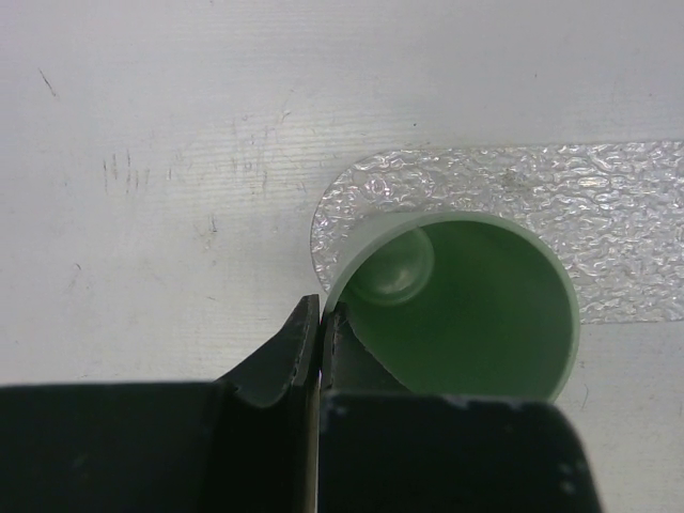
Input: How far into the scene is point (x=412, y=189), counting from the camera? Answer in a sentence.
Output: The distance from the camera to point (x=412, y=189) is 26.6cm.
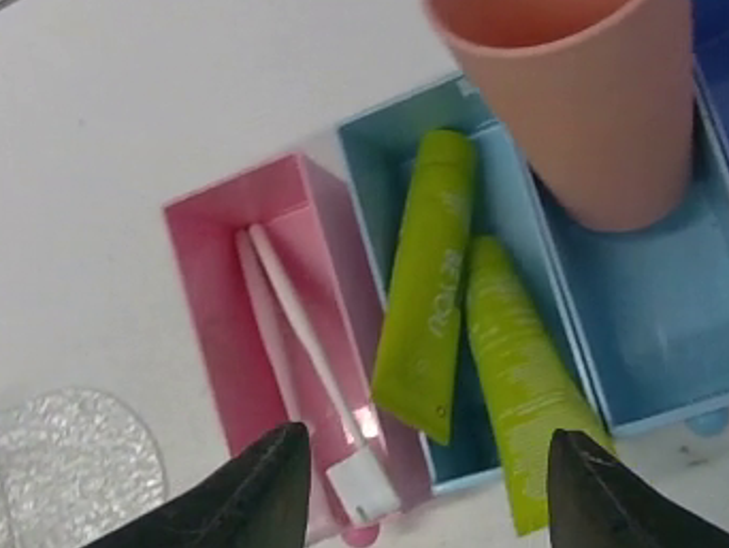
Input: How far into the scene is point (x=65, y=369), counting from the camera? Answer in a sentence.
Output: The distance from the camera to point (x=65, y=369) is 49.5cm.
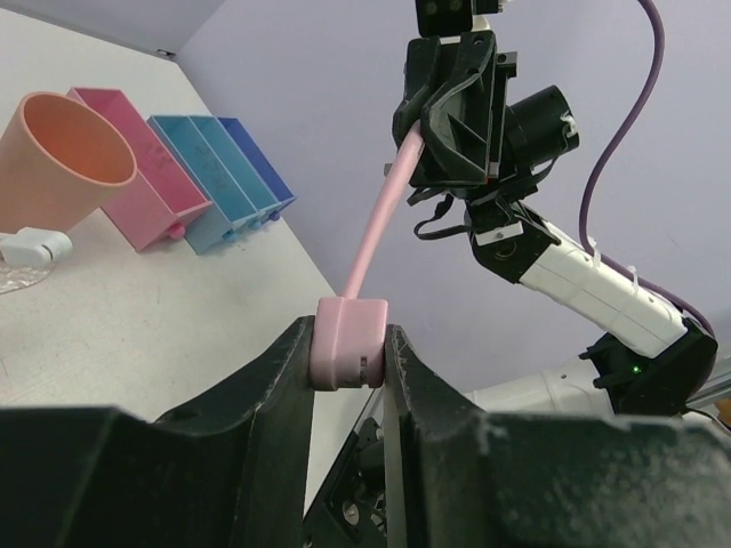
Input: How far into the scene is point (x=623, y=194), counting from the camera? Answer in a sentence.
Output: The distance from the camera to point (x=623, y=194) is 72.4cm.
